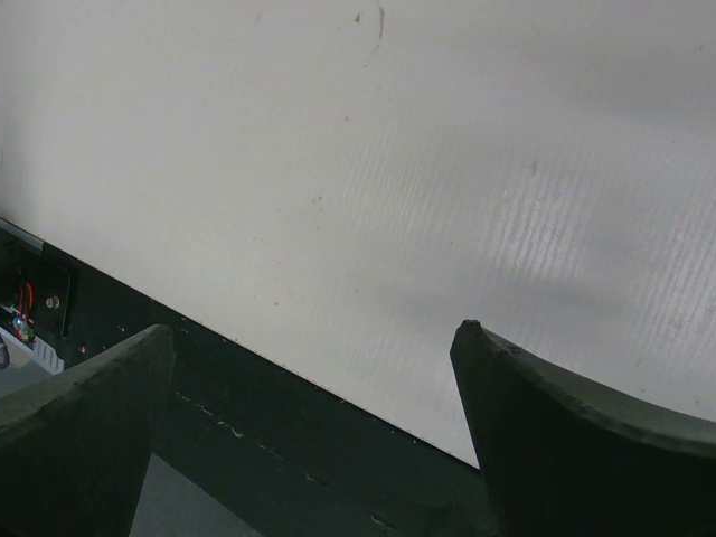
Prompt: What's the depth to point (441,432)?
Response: 29.1 centimetres.

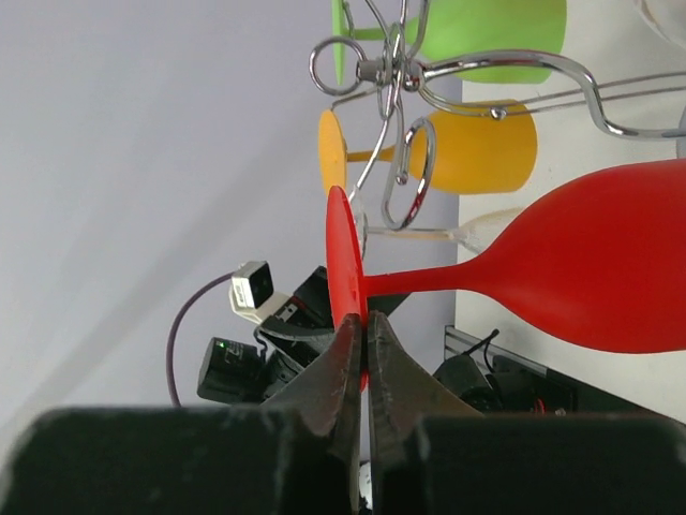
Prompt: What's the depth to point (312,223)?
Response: 89.8 centimetres.

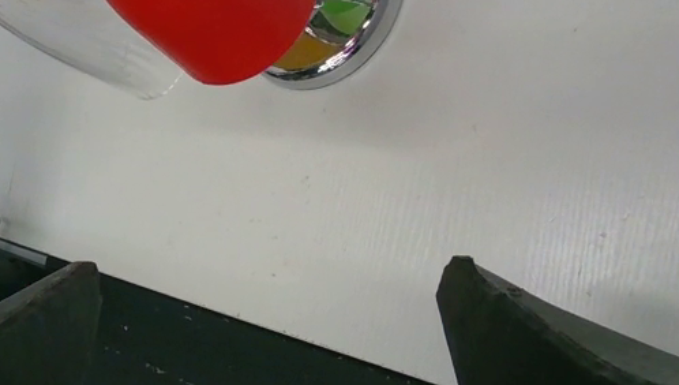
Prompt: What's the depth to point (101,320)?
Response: 54.1 centimetres.

